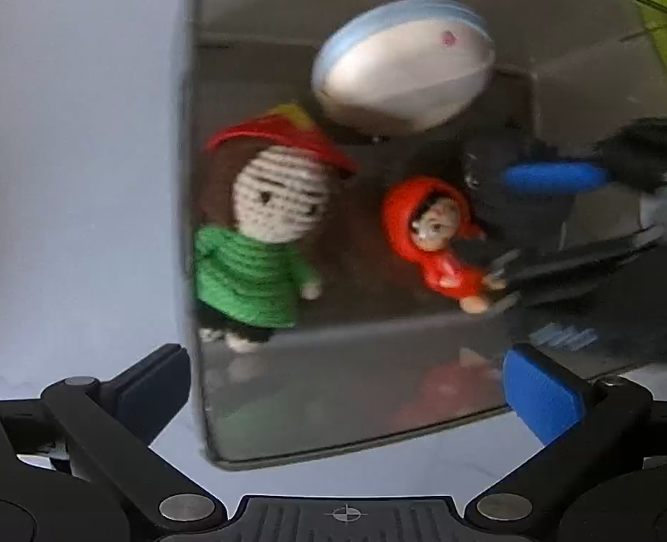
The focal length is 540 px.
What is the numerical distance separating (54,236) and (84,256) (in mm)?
18

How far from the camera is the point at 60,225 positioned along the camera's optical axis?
0.250m

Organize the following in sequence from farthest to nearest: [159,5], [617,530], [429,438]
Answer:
[429,438] → [159,5] → [617,530]

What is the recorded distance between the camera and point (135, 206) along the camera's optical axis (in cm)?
26.4

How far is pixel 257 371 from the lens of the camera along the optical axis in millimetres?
295

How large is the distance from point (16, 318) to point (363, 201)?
20.1cm

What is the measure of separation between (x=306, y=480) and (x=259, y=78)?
0.230 meters

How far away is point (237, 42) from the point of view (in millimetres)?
271

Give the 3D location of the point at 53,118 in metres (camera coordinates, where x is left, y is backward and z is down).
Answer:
(0.143, -0.243, -0.075)

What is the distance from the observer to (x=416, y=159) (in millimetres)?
317

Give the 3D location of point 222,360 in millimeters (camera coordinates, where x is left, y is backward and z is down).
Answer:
(60, -289, 49)

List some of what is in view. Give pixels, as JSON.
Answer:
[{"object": "clear bin", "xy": [228, 437]}]

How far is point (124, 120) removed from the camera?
0.258 metres

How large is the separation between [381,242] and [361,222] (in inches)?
0.67

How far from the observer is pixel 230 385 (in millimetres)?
290

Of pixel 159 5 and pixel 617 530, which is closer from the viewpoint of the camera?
pixel 617 530

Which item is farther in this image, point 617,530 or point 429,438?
point 429,438

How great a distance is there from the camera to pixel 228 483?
0.289 meters
